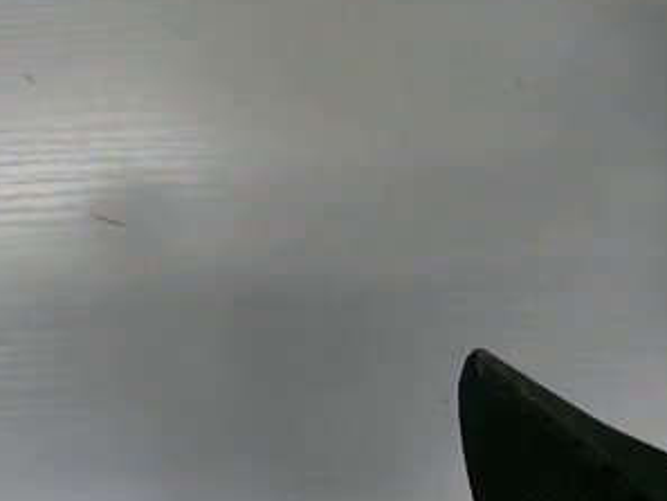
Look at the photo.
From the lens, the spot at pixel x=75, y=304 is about 0.313 metres away.
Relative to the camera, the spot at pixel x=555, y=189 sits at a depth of 0.354 metres.
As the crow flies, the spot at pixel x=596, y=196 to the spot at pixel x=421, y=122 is 0.077 metres.
